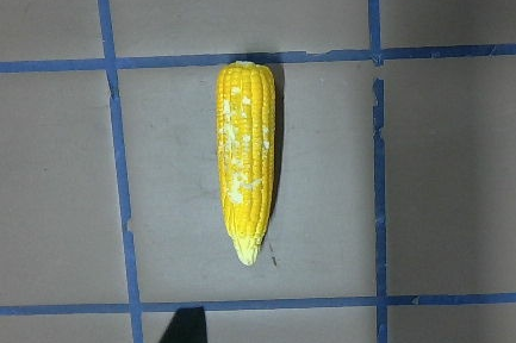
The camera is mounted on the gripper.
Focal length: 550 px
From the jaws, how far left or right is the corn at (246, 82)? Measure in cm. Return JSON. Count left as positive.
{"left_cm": 8.1}
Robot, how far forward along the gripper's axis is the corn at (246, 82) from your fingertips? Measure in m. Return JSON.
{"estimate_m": 0.299}
